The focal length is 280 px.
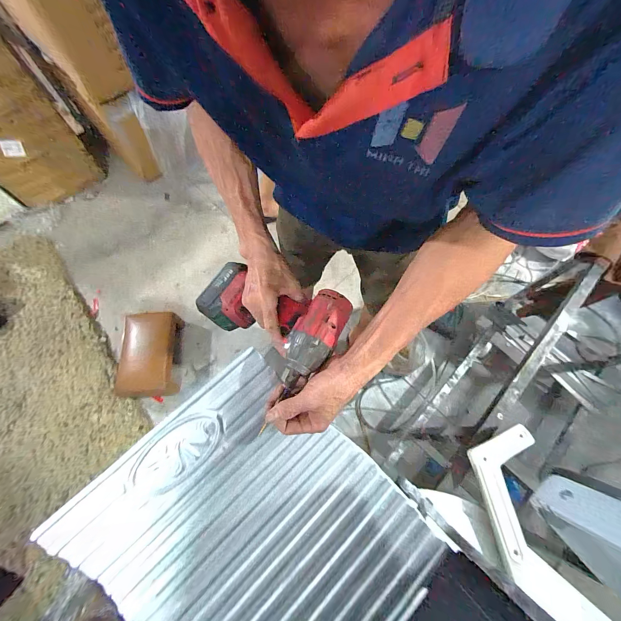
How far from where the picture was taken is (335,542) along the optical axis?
0.412m

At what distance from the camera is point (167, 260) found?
1580 millimetres

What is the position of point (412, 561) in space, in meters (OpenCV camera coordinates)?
(0.153, 0.376, 0.418)

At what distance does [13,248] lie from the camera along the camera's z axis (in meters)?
1.530

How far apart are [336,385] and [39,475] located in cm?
146.9

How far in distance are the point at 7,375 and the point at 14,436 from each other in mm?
281

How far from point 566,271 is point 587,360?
0.437m

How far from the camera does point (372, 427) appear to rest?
1196mm

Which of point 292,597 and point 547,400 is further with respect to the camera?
point 547,400

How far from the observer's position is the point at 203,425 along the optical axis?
39.1 cm

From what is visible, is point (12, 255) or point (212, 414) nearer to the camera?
point (212, 414)

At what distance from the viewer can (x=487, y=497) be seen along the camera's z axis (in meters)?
0.558

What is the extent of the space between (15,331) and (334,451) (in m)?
1.699

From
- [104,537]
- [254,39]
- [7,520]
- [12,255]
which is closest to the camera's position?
[254,39]

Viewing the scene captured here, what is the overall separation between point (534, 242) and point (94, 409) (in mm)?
1580

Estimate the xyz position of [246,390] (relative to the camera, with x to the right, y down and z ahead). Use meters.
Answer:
(-0.095, 0.119, 0.412)

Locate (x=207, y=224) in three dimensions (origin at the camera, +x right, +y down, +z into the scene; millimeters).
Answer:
(-594, -497, 1618)

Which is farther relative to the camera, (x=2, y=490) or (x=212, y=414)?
(x=2, y=490)

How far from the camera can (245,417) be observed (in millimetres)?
414

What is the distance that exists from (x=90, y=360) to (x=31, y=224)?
98.1 cm

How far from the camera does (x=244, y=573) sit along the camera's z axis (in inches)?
15.30

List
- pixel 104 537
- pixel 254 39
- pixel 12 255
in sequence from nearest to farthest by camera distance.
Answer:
pixel 254 39, pixel 104 537, pixel 12 255

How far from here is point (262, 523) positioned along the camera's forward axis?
15.97 inches
